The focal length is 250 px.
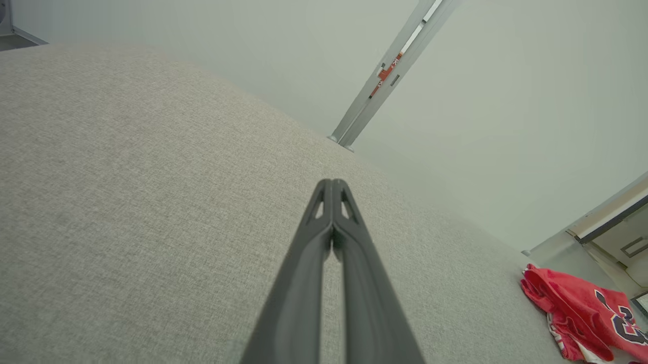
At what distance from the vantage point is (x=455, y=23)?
2.034ft

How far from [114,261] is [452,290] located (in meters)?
0.349

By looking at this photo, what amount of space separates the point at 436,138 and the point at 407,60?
266 millimetres

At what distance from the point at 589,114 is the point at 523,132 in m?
0.192

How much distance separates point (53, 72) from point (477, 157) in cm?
98.6

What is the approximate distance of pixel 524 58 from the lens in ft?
2.130

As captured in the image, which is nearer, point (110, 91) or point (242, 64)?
point (110, 91)

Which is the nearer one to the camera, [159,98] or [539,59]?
[159,98]

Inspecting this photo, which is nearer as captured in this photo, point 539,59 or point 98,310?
point 98,310

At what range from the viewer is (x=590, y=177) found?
32.59 inches

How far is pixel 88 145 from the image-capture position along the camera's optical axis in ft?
0.663

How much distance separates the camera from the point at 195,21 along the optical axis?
645mm

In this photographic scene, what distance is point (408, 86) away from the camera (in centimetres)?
71.4

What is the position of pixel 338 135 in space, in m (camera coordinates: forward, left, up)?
(0.813, -0.049, 0.125)

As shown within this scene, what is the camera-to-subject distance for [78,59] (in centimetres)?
27.9

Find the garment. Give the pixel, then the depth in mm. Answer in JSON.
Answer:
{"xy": [572, 303], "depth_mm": 381}

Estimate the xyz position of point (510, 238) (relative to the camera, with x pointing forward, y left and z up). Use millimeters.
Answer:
(1011, -781, -271)

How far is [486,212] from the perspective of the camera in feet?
3.091
